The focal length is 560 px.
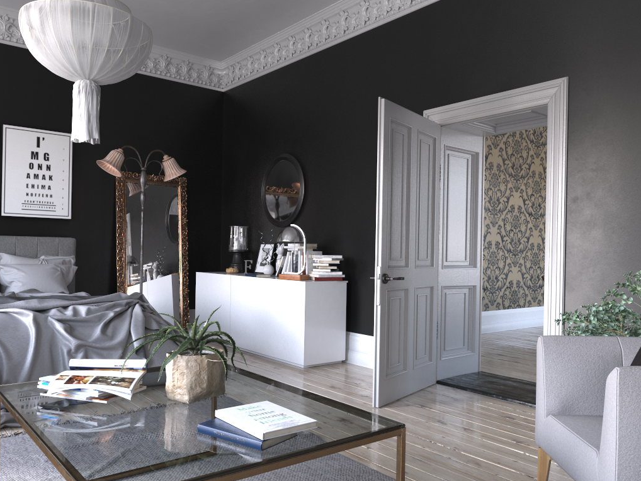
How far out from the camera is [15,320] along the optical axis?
4.25 meters

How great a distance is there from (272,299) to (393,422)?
4.05 meters

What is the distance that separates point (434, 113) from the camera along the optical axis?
5.16 m

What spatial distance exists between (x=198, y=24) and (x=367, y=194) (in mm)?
3060

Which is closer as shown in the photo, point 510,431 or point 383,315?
point 510,431

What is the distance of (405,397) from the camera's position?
15.0ft

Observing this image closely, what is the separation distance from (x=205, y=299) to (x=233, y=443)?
5.56 metres

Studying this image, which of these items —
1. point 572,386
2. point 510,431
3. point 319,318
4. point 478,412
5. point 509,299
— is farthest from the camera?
point 509,299

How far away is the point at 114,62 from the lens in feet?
11.3

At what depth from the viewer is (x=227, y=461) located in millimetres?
1626

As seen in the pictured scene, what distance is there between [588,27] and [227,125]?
527 cm

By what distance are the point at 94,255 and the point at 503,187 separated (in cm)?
608

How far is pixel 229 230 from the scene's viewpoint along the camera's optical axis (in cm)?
749

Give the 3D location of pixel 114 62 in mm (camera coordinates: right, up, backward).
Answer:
(-1259, 1089, -3442)

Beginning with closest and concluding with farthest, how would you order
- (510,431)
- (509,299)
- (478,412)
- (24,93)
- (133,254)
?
(510,431), (478,412), (24,93), (133,254), (509,299)

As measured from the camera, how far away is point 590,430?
232 cm

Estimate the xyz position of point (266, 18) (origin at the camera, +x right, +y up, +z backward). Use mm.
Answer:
(-638, 2601, -6598)

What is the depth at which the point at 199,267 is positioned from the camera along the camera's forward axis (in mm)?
8045

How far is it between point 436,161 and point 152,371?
3.23 m

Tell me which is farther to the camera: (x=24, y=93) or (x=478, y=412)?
(x=24, y=93)

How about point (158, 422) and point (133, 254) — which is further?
point (133, 254)

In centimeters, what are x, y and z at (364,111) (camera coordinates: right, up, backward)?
(46, 137, -593)

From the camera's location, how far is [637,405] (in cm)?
194
